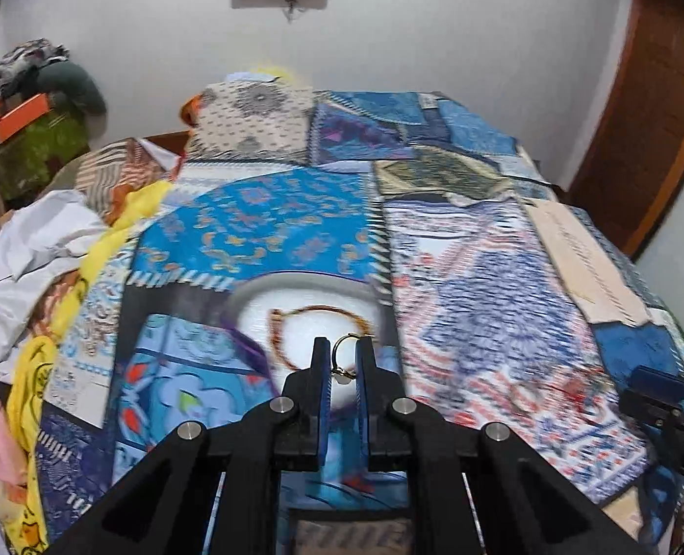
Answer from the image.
- the point at (x=227, y=57) camera depth: 1.006 meters.
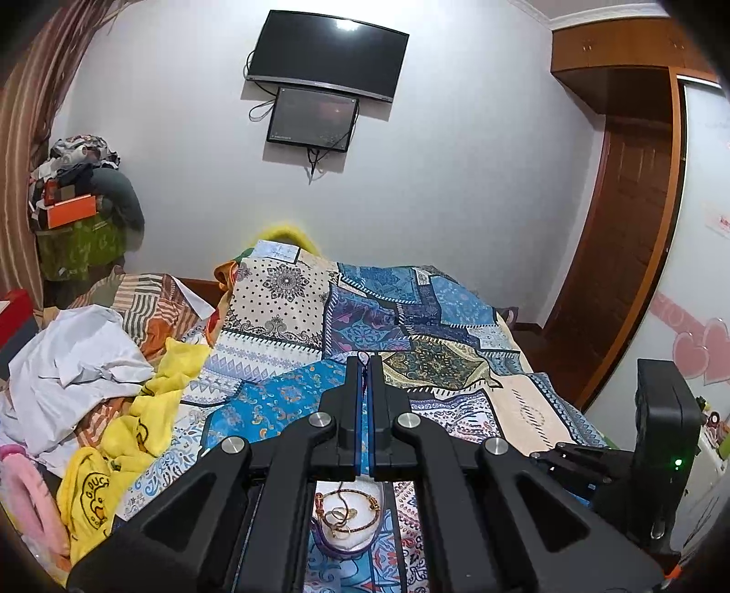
- the point at (x=369, y=333) camera depth: 0.667 meters.
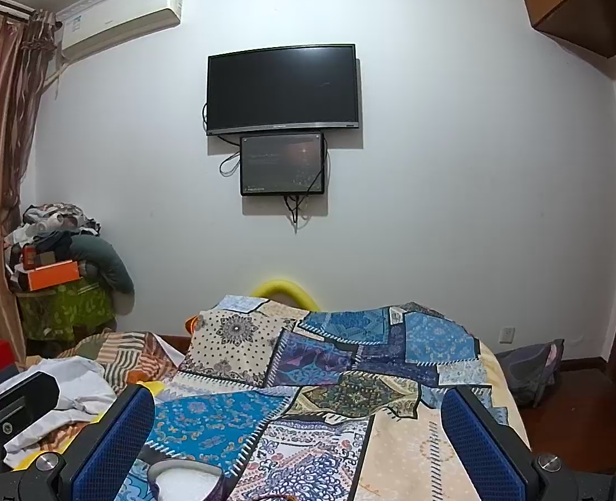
- the point at (x=404, y=102) camera depth: 1.517 meters.
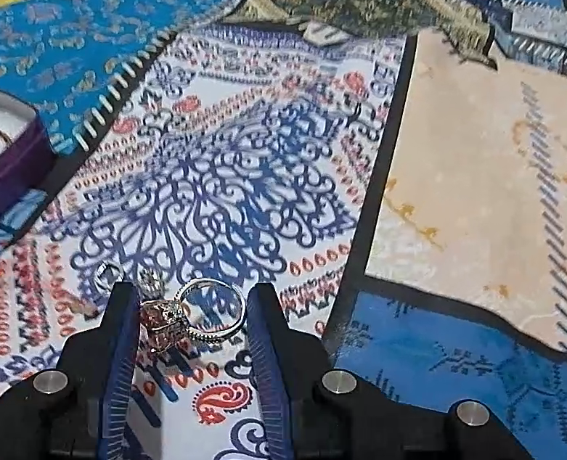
- the point at (x=432, y=191) camera depth: 0.194 meters.
